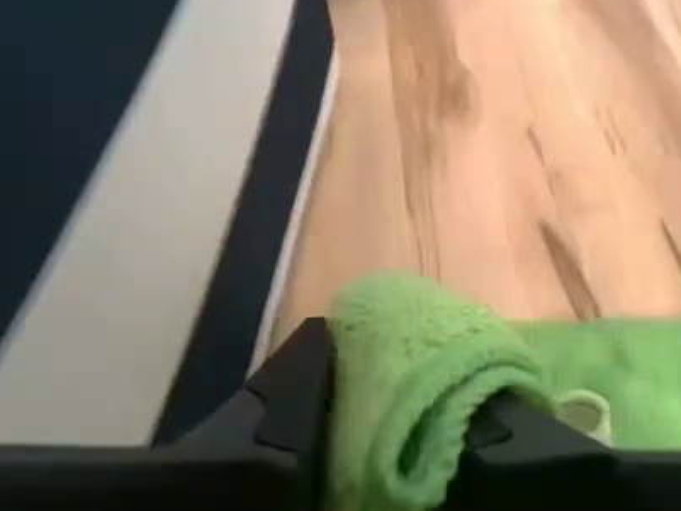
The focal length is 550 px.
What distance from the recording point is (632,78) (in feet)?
0.880

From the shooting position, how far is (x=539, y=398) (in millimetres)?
77

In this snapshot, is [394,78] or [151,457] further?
[394,78]

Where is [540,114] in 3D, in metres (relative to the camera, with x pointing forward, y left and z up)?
(0.274, -0.097, 0.069)

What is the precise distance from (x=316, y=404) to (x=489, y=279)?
0.183m

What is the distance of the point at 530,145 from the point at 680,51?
0.273 feet

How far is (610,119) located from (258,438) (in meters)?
0.255

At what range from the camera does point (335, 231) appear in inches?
10.79

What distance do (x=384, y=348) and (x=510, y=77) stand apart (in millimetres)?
246

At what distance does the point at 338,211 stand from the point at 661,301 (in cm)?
14.4

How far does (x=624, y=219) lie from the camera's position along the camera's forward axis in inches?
9.31

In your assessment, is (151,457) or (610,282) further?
(610,282)

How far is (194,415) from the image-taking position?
6.50 inches

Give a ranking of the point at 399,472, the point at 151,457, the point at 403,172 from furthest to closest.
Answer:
the point at 403,172
the point at 399,472
the point at 151,457

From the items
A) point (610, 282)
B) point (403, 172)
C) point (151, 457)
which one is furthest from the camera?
point (403, 172)

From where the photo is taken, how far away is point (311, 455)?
0.062 metres

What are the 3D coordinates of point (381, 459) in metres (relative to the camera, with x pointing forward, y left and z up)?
(0.069, -0.005, -0.025)

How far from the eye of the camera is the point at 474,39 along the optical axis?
0.310 m

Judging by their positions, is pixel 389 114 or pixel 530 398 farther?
pixel 389 114

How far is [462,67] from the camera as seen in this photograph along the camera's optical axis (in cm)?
30.3

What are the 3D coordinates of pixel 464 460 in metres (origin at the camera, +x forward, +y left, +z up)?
(0.063, -0.014, -0.023)

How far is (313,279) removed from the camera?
0.867ft

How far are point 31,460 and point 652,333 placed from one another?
0.741ft
